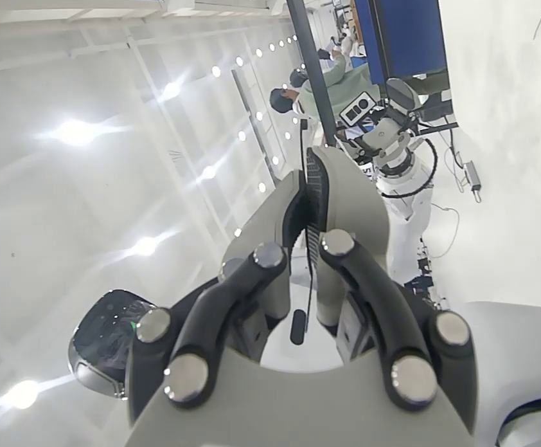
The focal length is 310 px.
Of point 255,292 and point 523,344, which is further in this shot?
point 523,344

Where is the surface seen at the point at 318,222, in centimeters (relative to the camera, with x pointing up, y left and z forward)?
(0.1, -1.9, 11.3)

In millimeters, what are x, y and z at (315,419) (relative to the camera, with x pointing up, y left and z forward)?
(-35, -9, 61)

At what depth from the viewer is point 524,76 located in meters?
0.34

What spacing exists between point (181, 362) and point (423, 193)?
0.56 meters

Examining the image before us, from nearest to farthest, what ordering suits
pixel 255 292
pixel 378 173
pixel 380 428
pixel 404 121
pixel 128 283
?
pixel 380 428
pixel 255 292
pixel 404 121
pixel 378 173
pixel 128 283

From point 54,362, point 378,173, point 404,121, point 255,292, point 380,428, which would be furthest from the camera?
point 54,362

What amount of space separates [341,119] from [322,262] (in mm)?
489

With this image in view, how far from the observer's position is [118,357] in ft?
2.04

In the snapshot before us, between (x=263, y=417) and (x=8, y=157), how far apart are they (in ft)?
13.68

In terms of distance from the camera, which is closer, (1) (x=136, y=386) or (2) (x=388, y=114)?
(1) (x=136, y=386)

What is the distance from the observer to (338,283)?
0.09 metres

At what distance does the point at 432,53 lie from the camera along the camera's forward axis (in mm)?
1478

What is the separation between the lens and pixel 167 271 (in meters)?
4.67

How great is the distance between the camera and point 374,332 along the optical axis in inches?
2.84

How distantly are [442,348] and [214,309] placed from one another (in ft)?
0.17

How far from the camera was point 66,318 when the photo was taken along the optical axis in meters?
3.71

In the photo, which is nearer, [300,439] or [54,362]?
[300,439]

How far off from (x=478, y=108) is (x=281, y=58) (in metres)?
7.42

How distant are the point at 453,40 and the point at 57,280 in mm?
4212

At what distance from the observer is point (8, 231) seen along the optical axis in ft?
10.69

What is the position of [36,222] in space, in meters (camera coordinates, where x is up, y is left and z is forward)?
(0.011, 2.481, 3.438)

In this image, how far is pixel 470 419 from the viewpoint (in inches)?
2.42
